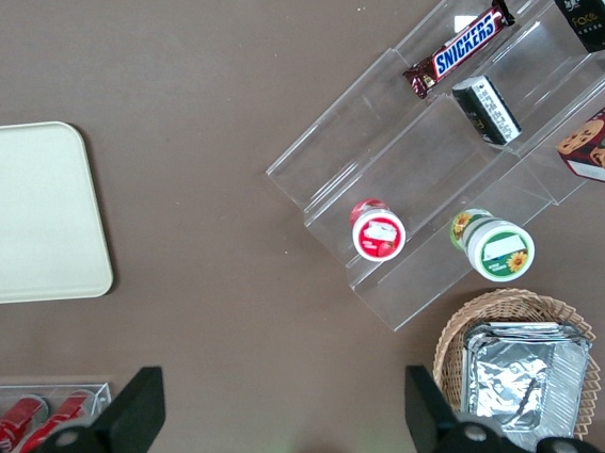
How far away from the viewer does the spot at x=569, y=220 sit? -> roughly 59.1 centimeters
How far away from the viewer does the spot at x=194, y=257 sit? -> roughly 63.3 centimeters
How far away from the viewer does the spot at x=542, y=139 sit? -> roughly 54.1 centimeters
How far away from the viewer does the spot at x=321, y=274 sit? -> roughly 63.1 centimeters
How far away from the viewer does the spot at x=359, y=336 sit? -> roughly 65.5 centimeters
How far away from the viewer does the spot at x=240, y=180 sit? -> roughly 59.9 centimeters
